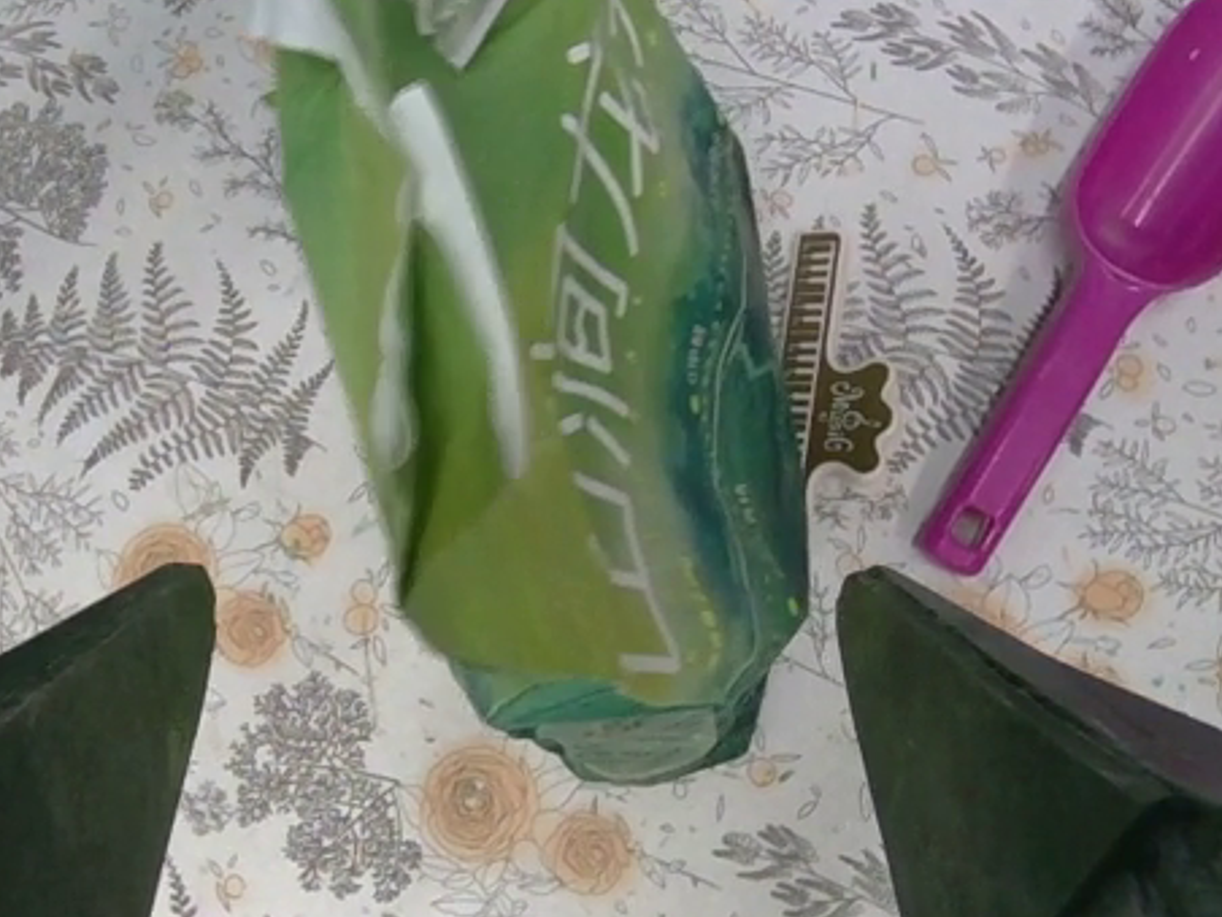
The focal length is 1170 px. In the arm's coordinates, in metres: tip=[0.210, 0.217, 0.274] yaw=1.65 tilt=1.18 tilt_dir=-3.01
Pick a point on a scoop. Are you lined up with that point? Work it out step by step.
Scoop: pixel (1215, 112)
Spot straight below the gripper: (641, 733)
Error right in the image ~ 0.200 m
Error up in the image ~ 0.193 m
Image right, in the arm's axes = (cos(yaw), sin(yaw)) = (cos(1.65), sin(1.65)) = (-0.079, 0.997)
Image up, in the arm's axes = (-sin(yaw), cos(yaw)) = (-0.997, -0.079)
Move = error right * image right + error up * image up = 0.200 * (-0.079, 0.997) + 0.193 * (-0.997, -0.079) = (-0.208, 0.184) m
Goal = tip + move = (0.210, 0.217) + (-0.208, 0.184) = (0.002, 0.401) m
Length of the move = sqrt((-0.208)**2 + 0.184**2) = 0.278 m
Lined up (within 0.02 m)? 0.278 >= 0.02, so no
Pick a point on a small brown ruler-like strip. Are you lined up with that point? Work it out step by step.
Small brown ruler-like strip: pixel (842, 415)
Spot straight below the gripper: (641, 733)
Error right in the image ~ 0.076 m
Error up in the image ~ 0.108 m
Image right, in the arm's axes = (cos(yaw), sin(yaw)) = (cos(1.65), sin(1.65)) = (-0.079, 0.997)
Image up, in the arm's axes = (-sin(yaw), cos(yaw)) = (-0.997, -0.079)
Move = error right * image right + error up * image up = 0.076 * (-0.079, 0.997) + 0.108 * (-0.997, -0.079) = (-0.114, 0.067) m
Goal = tip + move = (0.210, 0.217) + (-0.114, 0.067) = (0.096, 0.284) m
Length of the move = sqrt((-0.114)**2 + 0.067**2) = 0.132 m
Lined up (within 0.02 m)? 0.132 >= 0.02, so no
